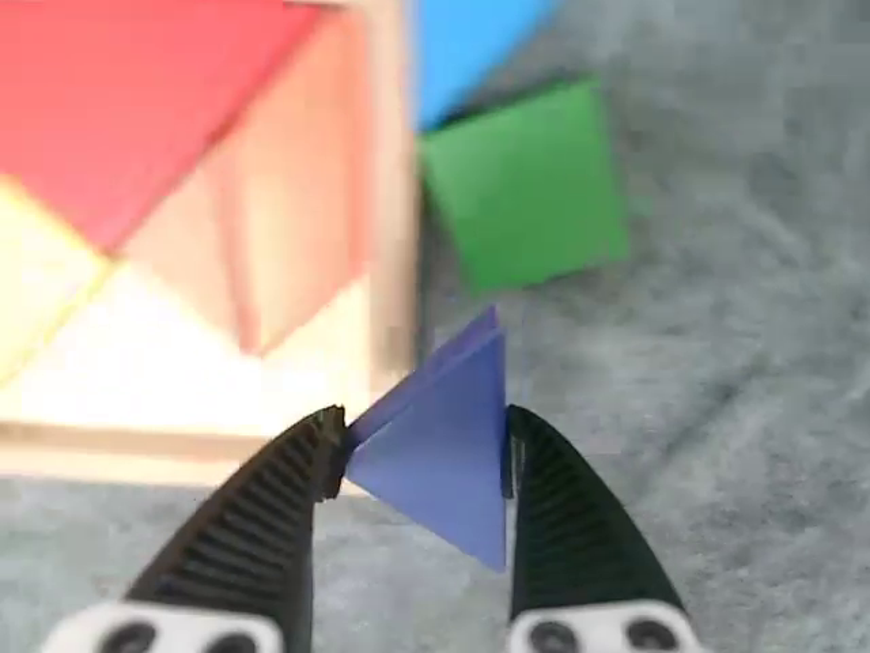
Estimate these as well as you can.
Q: How much jaw opening does the green square require in cm? Leave out the unit.
A: 3.5
